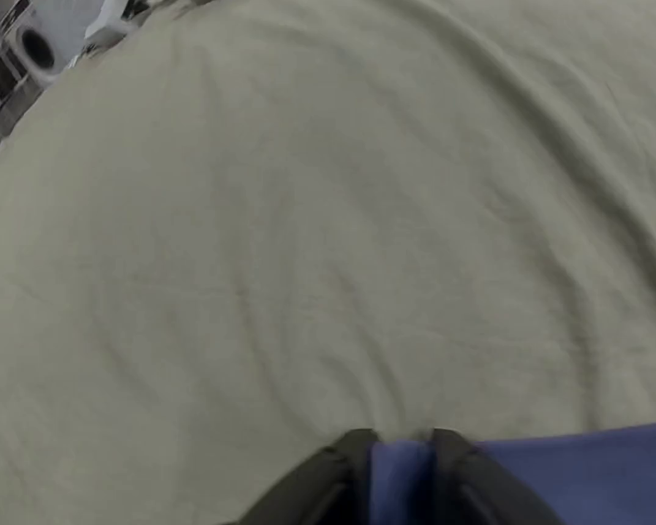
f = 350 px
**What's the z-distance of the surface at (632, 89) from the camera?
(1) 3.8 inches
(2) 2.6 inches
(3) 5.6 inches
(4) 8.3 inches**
(3)

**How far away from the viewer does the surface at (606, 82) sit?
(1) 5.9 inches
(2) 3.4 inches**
(1)

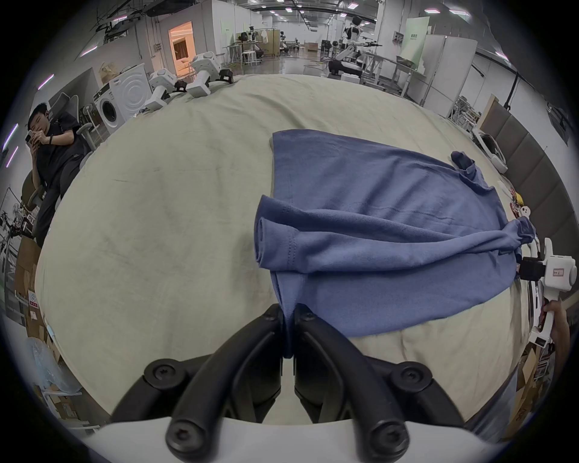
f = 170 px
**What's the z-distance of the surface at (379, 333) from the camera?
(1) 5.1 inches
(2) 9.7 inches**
(1)

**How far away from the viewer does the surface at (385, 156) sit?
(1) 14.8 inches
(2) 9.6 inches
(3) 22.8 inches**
(2)

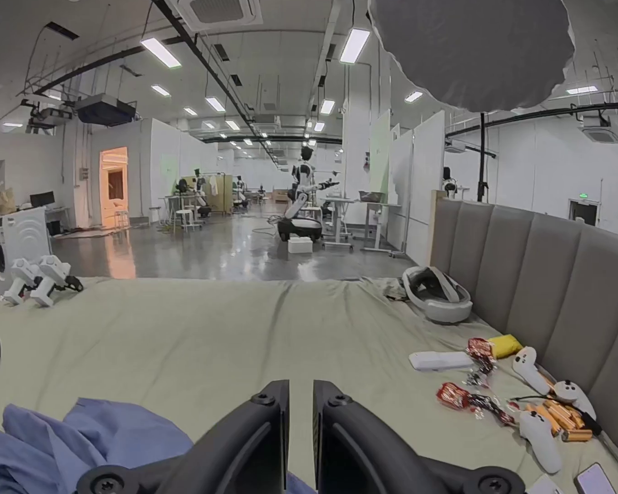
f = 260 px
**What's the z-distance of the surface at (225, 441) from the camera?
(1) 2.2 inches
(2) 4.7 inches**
(1)

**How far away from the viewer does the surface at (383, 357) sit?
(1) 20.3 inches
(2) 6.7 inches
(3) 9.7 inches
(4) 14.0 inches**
(1)

